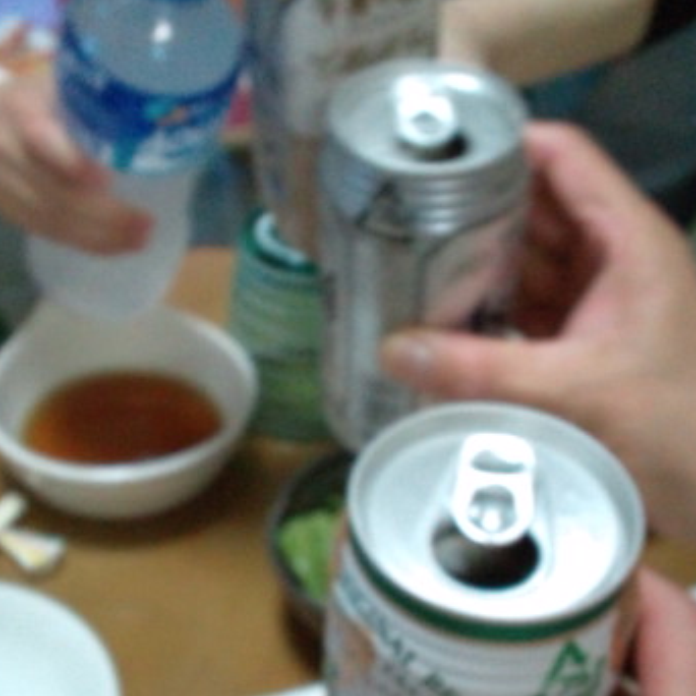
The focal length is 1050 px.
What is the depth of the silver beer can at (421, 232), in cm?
35.8
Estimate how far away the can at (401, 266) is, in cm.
35.8
